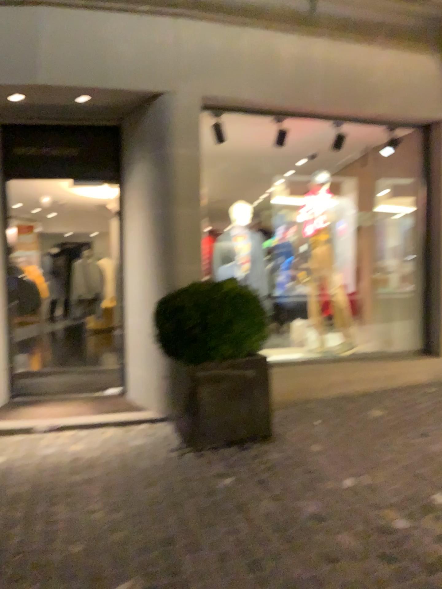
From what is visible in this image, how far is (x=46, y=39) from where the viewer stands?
12.1 feet

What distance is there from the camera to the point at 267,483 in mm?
2771

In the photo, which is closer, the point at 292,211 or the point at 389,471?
the point at 389,471

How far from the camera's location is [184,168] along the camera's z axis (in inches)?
154

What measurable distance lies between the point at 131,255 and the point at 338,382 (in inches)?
87.5

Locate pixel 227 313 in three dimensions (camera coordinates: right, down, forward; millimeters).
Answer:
(52, 165, 3273)

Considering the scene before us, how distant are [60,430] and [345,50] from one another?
13.0 feet

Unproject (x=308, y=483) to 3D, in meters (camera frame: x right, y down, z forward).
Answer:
(0.49, 1.09, 2.75)

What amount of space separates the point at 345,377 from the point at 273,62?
2.80 metres

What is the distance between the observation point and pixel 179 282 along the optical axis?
3.93 metres

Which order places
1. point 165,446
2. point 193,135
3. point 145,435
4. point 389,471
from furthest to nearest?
point 193,135, point 145,435, point 165,446, point 389,471

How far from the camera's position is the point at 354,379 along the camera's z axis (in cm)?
445

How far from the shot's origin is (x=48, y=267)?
4730mm

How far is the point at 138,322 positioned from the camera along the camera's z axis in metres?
4.51

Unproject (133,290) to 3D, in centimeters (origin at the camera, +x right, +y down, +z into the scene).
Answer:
(-81, 2, 460)

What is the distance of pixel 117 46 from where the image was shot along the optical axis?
12.4 feet

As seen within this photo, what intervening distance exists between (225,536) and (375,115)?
3.78 metres

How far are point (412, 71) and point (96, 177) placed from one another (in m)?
3.08

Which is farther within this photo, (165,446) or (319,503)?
(165,446)

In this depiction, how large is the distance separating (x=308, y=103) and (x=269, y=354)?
226 centimetres

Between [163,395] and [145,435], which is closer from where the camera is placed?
[145,435]

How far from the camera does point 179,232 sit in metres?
3.91

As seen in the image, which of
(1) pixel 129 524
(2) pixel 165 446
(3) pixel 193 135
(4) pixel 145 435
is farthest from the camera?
(3) pixel 193 135
